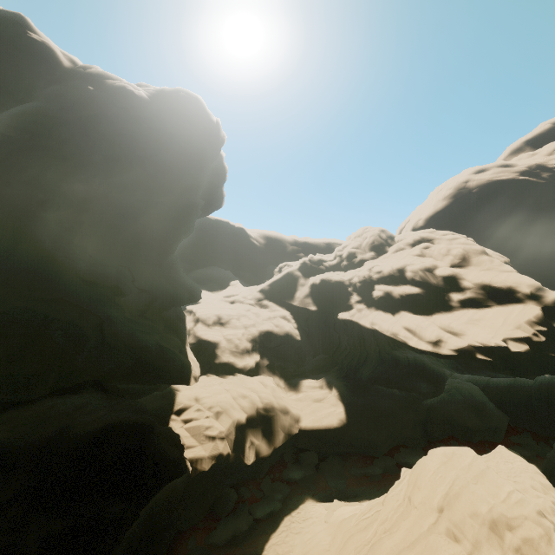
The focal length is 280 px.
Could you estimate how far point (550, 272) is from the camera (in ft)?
188

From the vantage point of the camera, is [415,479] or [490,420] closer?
[415,479]

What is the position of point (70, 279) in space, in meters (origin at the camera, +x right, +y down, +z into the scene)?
(-11.03, 0.12, 14.80)

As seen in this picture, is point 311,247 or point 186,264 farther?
point 311,247

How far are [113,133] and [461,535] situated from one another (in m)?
27.5

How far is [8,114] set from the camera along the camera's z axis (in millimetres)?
16578

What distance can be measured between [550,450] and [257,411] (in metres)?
40.3

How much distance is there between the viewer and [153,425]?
1059cm

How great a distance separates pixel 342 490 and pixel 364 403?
8.59 meters

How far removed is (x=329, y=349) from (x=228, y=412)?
1903cm

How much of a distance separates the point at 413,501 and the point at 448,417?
23696 millimetres

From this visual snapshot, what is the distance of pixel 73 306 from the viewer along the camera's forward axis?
13.8m

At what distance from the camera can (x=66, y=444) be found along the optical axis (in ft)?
30.6

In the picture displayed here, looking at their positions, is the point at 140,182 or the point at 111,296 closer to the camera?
the point at 111,296

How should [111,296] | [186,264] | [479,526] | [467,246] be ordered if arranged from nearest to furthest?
[479,526] → [111,296] → [467,246] → [186,264]

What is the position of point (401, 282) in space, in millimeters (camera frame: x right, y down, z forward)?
(14273, 547, 31828)

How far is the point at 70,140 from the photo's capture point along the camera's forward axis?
1622 centimetres

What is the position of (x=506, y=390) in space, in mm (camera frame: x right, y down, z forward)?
(32236, 15905, 39000)

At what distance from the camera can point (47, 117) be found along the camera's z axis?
16.1 m

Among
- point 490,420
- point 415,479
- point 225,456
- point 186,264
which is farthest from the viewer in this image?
point 186,264

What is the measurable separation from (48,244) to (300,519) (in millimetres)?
23434

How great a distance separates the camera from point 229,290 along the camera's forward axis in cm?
4319

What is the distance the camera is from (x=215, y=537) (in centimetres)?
1697
